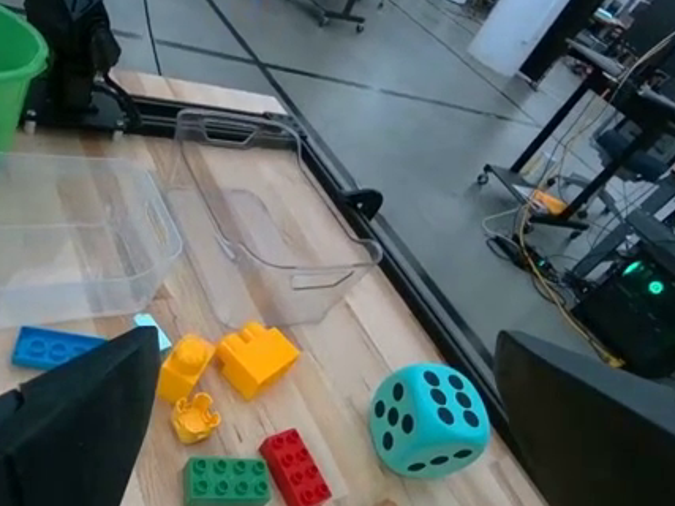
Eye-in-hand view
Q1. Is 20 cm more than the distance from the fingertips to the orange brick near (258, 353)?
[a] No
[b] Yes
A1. a

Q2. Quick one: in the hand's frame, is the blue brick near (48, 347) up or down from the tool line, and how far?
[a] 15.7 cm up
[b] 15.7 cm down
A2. b

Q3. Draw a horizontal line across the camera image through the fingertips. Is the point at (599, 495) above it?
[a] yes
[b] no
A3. b

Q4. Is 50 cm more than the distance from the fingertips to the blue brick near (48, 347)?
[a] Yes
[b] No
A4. a

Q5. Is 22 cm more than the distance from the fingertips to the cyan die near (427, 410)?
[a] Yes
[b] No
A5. b

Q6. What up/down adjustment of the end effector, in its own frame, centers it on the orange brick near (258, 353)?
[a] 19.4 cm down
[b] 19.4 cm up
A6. a

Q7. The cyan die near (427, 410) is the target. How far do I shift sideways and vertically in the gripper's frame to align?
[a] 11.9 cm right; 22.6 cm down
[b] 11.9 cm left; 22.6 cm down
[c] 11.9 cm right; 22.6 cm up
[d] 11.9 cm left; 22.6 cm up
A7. a

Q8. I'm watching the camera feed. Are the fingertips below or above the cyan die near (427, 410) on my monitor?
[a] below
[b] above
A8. b

